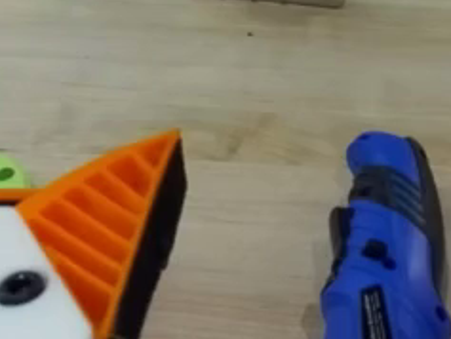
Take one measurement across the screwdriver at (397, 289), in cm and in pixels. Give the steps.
Real size ~ 5.5 cm
Edges: (321, 296), (444, 285)
Size in pixels = sqrt((444 - 321)**2 + (296 - 285)**2) = 123 px
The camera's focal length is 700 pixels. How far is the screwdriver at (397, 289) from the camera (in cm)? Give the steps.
Depth = focal length * real size / size in pixels = 700 * 5.5 / 123 = 31.3 cm
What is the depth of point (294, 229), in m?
0.370
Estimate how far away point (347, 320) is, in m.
0.281
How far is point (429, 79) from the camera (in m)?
0.475
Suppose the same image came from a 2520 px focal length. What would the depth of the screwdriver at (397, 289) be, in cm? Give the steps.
Depth = focal length * real size / size in pixels = 2520 * 5.5 / 123 = 112.7 cm
